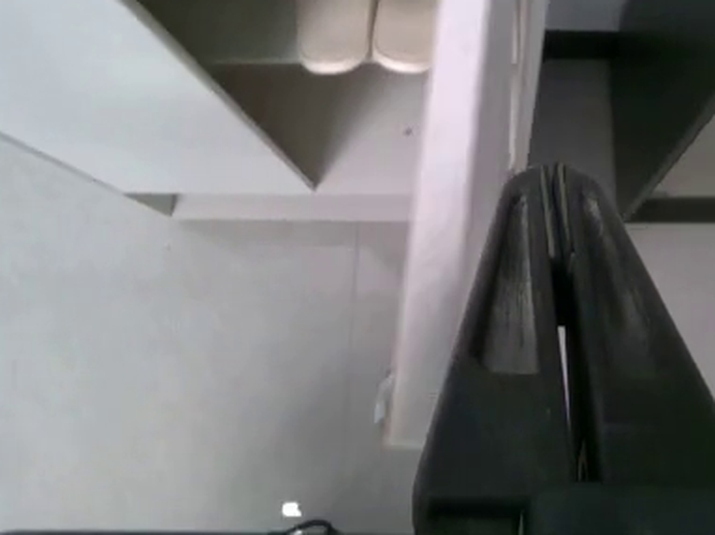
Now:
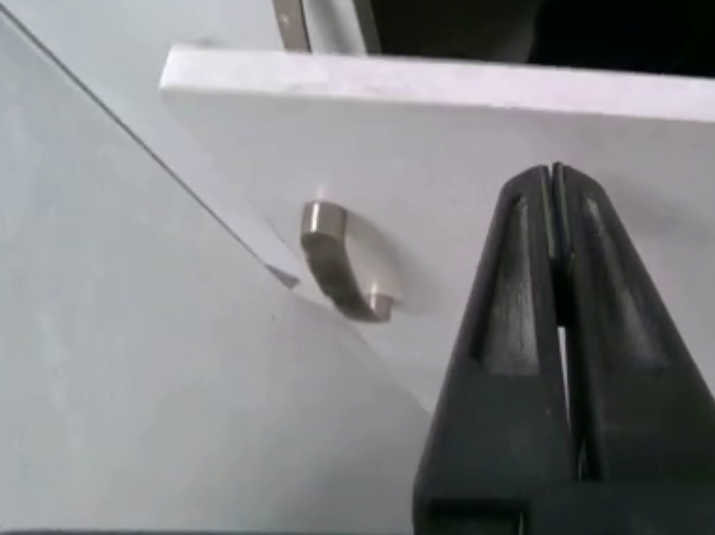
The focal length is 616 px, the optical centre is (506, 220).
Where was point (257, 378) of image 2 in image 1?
[174, 304]
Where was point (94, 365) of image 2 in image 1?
[16, 353]
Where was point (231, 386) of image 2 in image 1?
[153, 319]
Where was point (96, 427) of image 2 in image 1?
[44, 402]
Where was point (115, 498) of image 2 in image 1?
[91, 451]
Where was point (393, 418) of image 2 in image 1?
[311, 288]
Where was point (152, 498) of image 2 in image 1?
[125, 437]
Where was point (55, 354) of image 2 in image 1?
out of view
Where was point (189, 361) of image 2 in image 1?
[105, 314]
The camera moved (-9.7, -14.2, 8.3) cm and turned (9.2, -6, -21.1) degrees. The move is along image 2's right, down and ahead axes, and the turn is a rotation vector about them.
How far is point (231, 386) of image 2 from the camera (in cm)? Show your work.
Same point in image 1: (153, 319)
Lens distortion: small
Without the rotation = (153, 319) rotated by (-9.2, 6, 21.1) degrees = (198, 293)
Disparity in y = 293 - 386 = -93 px
Pixels from centre = 293 - 220 = 73 px
Depth = (focal length * move down - pixels from centre * move ahead) / disparity = (616 * (-14.2) - 73 * 8.3) / (-93) = (-8747.2 - 605.9) / (-93) = -9353.1 / (-93) = 100.6 cm
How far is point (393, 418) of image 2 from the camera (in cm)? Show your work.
Same point in image 1: (311, 288)
Lens distortion: small
Without the rotation = (311, 288) rotated by (-9.2, 6, 21.1) degrees = (346, 321)
Disparity in y = 321 - 418 = -97 px
Pixels from centre = 321 - 220 = 101 px
Depth = (focal length * move down - pixels from centre * move ahead) / disparity = (616 * (-14.2) - 101 * 8.3) / (-97) = (-8747.2 - 838.3) / (-97) = -9585.5 / (-97) = 98.8 cm
